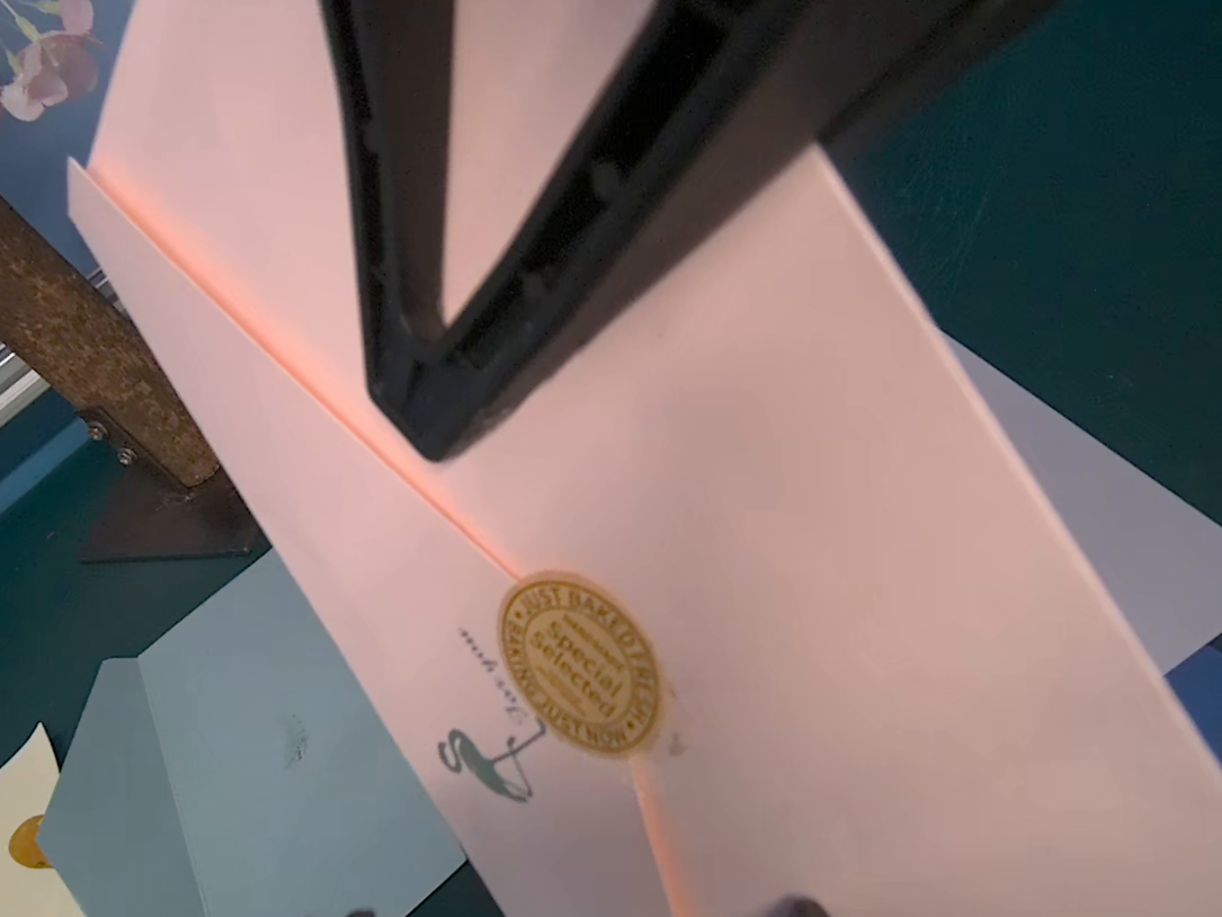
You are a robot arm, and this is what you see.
Going from the pink envelope near column 801, row 576 to the grey-blue envelope near column 238, row 784 in camera left/right, up/down and forward/back terms: 18 cm left, 12 cm down and 27 cm forward.
The translation of the grey-blue envelope near column 238, row 784 that puts it where the round gold sticker near column 579, row 664 is, in camera coordinates, is 16 cm right, 10 cm up and 25 cm back.
